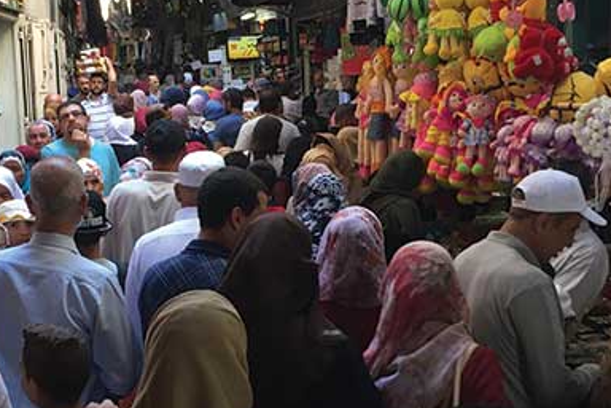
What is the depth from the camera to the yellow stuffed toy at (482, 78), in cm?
431.6
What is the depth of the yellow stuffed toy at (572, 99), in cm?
373.6
